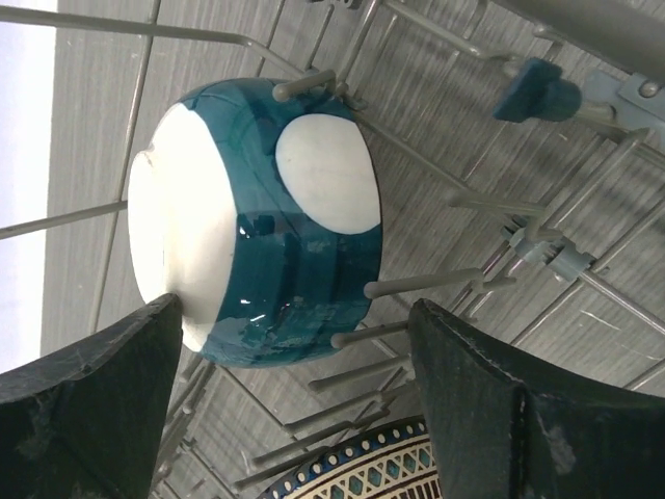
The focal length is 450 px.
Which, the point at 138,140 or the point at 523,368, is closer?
the point at 523,368

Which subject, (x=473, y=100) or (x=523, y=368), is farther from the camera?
(x=473, y=100)

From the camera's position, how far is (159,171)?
0.457 feet

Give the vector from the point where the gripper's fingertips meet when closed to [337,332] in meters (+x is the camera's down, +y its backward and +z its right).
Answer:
(0.007, 0.000, 0.014)

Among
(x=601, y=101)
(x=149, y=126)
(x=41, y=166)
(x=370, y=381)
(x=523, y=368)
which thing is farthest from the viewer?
(x=41, y=166)

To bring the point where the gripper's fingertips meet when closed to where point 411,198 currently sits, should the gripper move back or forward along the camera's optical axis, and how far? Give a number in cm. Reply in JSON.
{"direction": "forward", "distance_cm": 8.8}

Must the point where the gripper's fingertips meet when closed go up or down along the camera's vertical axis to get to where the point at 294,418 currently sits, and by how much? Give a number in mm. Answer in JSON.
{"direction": "down", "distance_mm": 107}

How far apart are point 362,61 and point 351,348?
168 mm

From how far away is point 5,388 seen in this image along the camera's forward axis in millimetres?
71

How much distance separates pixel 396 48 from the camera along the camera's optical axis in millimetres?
219

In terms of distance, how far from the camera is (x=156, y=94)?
1.039 feet

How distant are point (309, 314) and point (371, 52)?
5.85 inches

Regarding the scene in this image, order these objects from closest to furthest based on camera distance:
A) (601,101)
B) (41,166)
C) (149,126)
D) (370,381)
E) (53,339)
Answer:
(601,101) < (370,381) < (149,126) < (41,166) < (53,339)

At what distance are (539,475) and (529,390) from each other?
0.01m

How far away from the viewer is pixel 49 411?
0.07 m

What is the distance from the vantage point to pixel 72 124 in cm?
38.6

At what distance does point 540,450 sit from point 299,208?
86 millimetres

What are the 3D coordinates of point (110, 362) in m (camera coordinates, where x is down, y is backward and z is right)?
(0.023, -0.090, -0.046)

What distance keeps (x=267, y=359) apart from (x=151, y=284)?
1.97 inches

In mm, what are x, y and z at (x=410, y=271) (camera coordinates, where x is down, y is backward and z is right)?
(12, -249, 42)

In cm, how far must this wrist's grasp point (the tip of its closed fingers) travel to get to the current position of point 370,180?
4.9

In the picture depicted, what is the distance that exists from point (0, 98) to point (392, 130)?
36.3cm

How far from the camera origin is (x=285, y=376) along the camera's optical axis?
327 millimetres

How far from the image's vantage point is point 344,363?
11.52 inches

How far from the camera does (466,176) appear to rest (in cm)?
21.9

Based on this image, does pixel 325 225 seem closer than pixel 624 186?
Yes

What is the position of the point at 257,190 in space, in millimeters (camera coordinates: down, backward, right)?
(-17, -129, -22)
